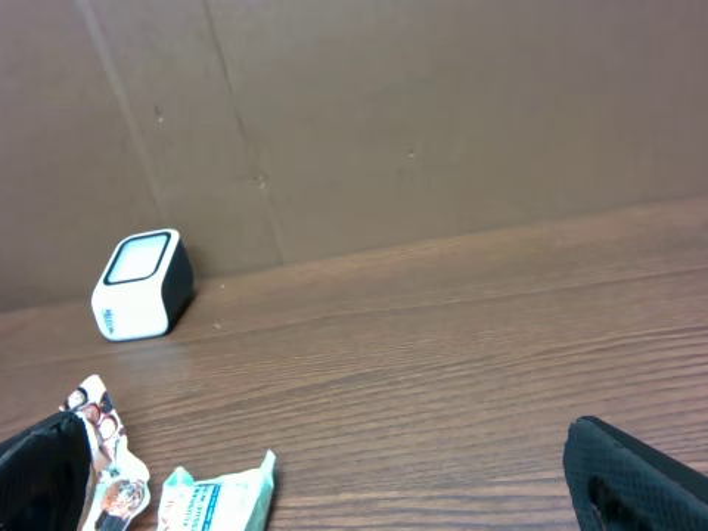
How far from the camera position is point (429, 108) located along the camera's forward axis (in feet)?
1.82

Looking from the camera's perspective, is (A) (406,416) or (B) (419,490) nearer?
(B) (419,490)

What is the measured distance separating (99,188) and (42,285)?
0.20 m

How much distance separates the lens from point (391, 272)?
56.7cm

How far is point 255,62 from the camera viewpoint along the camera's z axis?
0.54 meters

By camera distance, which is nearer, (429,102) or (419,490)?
(419,490)

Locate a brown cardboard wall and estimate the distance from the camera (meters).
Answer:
(462, 102), 0.549 meters

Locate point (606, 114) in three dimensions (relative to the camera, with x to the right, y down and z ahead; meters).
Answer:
(0.285, -0.170, 0.544)

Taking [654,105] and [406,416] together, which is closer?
[406,416]

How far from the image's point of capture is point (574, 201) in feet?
1.94

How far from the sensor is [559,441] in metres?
0.31

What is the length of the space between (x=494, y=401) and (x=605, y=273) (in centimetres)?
20.6

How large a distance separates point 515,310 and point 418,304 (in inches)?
3.72

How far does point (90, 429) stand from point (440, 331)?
0.30 m

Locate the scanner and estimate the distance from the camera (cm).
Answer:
(143, 283), 52.9 cm

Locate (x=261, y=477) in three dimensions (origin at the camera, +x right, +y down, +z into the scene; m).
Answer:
(-0.059, 0.134, 0.301)

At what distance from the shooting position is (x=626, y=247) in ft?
1.66

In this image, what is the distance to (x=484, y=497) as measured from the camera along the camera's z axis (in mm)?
283

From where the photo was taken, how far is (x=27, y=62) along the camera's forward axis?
0.56 meters
